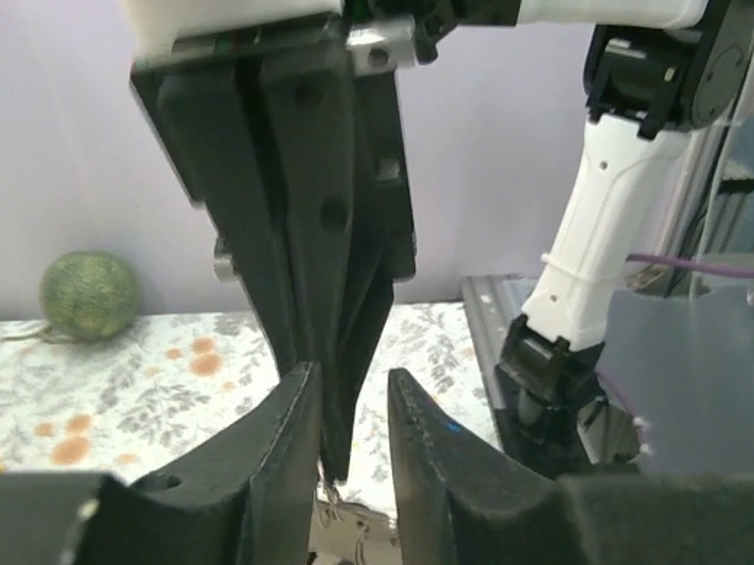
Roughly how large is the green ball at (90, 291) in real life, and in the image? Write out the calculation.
True size ≈ 11.4 cm
Edges: (90, 251), (90, 340)
Size in pixels = 340 − 251 = 89 px
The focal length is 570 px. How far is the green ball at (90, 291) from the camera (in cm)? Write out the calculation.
Depth = focal length × true size / size in pixels = 570 × 11.4 / 89 = 73.0 cm
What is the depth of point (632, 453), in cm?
58.4
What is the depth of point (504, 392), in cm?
65.0
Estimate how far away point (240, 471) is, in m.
0.079
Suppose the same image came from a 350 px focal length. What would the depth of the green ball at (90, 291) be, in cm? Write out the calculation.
Depth = focal length × true size / size in pixels = 350 × 11.4 / 89 = 44.8 cm
